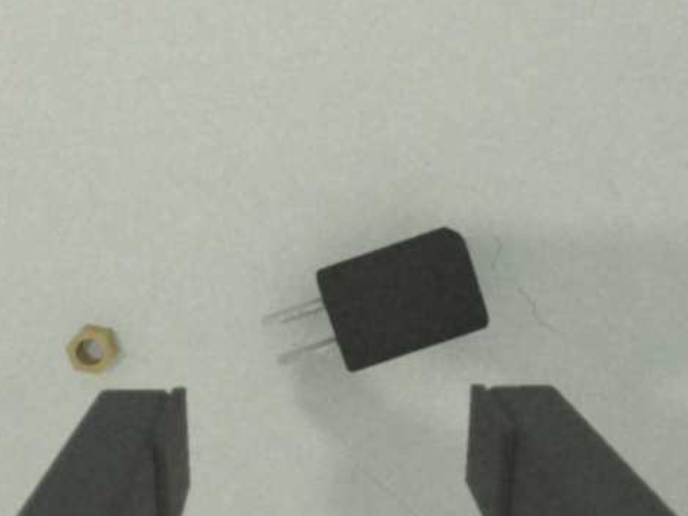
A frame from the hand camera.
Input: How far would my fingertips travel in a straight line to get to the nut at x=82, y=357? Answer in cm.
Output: 11.5 cm
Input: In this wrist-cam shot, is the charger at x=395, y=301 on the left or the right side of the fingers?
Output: right
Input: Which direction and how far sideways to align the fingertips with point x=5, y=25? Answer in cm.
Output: left: 8.8 cm
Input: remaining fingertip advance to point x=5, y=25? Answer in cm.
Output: 10.0 cm
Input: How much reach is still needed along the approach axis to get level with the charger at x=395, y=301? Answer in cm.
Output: 7.1 cm
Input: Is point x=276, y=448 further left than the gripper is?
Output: yes
